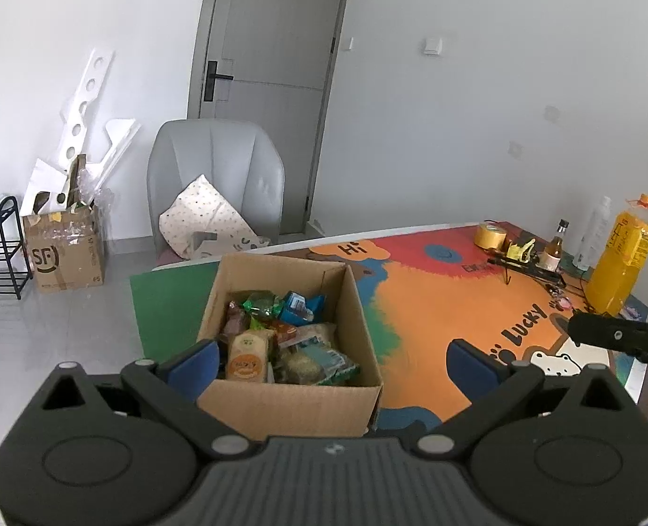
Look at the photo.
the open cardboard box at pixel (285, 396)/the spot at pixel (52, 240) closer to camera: The open cardboard box at pixel (285, 396).
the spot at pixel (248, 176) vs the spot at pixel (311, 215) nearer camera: The spot at pixel (248, 176).
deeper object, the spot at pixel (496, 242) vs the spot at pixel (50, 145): The spot at pixel (50, 145).
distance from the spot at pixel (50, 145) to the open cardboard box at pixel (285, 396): 190 cm.
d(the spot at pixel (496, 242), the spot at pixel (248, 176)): 82 cm.
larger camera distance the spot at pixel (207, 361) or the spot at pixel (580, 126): The spot at pixel (580, 126).
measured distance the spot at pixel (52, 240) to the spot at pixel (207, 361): 173 cm.
